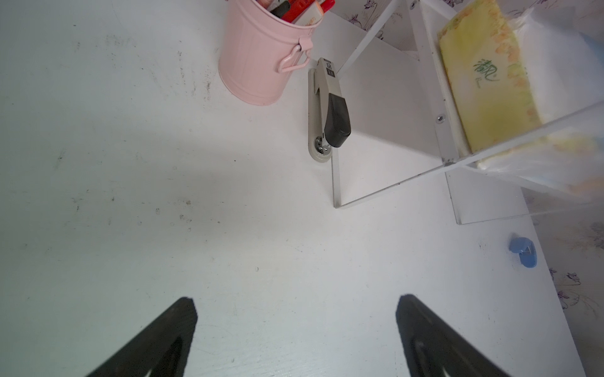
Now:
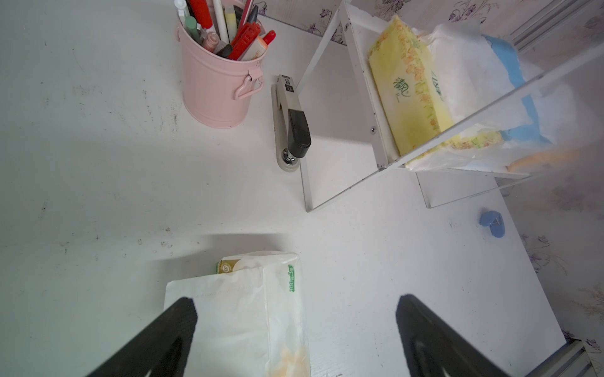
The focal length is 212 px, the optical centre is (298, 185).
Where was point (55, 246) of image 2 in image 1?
[67, 201]
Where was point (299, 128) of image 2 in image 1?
[339, 114]
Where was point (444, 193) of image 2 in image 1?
[475, 210]
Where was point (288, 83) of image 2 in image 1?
[329, 67]
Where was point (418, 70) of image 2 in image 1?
[514, 50]
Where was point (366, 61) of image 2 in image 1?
[435, 42]
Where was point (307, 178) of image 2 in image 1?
[337, 172]
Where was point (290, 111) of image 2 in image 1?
[330, 96]
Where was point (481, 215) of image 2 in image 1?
[511, 241]
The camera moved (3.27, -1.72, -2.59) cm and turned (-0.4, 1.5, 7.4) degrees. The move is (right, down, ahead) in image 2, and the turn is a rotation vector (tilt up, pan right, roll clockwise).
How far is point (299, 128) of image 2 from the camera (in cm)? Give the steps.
Match in image 1: (339, 114)
Lens distortion: small
With the camera's turn undone = (339, 114) rotated by (0.4, -1.5, -7.4) degrees = (324, 108)
Shift in x = 324 − 299 = 25 px
Pixels from centre = 324 − 298 = 26 px
Depth = (focal length × move right − pixels from centre × move ahead) / shift = (212 × 3.27 − 26 × (-2.59)) / 25 = (693.24 − (-67.34)) / 25 = 760.58 / 25 = 30.4 cm
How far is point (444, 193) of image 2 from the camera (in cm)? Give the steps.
Match in image 1: (475, 210)
Lens distortion: small
With the camera's turn undone = (475, 210) rotated by (0.4, -1.5, -7.4) degrees = (467, 186)
Shift in x = 467 − 444 = 23 px
Pixels from centre = 467 − 298 = 169 px
Depth = (focal length × move right − pixels from centre × move ahead) / shift = (212 × 3.27 − 169 × (-2.59)) / 23 = (693.24 − (-437.71)) / 23 = 1130.95 / 23 = 49.2 cm
